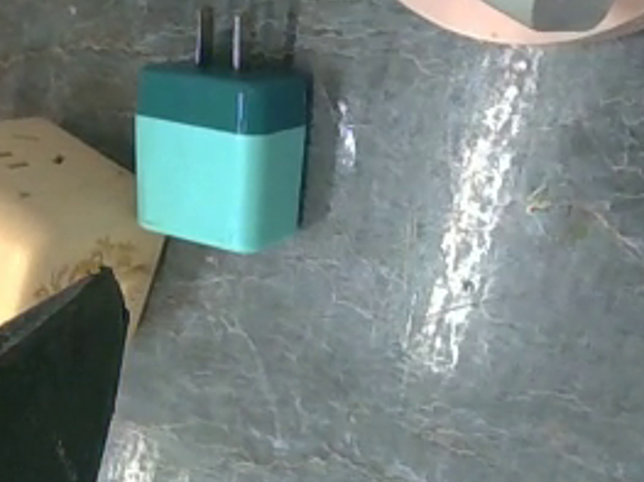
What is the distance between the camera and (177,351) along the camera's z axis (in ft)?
0.99

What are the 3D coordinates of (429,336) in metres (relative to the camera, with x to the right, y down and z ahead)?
(0.029, 0.025, 0.254)

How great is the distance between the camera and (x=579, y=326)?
23.2 centimetres

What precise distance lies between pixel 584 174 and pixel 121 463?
0.605ft

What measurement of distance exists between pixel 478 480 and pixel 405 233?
2.69 inches

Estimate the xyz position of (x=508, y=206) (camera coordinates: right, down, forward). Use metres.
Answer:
(0.046, -0.009, 0.235)

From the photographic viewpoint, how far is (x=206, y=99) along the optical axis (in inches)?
9.54

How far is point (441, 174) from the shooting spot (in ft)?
0.80

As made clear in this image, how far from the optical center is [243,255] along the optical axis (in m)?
0.28

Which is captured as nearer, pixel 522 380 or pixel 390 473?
pixel 522 380

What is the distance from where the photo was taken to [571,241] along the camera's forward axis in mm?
228

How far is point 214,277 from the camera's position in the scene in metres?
0.29

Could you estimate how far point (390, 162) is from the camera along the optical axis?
249 millimetres

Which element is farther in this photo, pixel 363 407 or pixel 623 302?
pixel 363 407

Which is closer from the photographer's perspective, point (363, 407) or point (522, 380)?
point (522, 380)

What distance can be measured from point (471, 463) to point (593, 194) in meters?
0.08

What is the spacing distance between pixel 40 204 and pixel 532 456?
142mm

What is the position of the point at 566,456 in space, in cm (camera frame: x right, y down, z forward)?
(6.2, 5.4, 24.1)

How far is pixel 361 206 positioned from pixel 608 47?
7.8 centimetres

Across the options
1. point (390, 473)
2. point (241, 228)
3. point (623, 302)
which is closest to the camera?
point (623, 302)

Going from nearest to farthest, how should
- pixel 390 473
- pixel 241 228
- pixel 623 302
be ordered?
pixel 623 302 → pixel 241 228 → pixel 390 473

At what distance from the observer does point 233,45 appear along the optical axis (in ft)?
0.84

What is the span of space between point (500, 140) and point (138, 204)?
0.10m
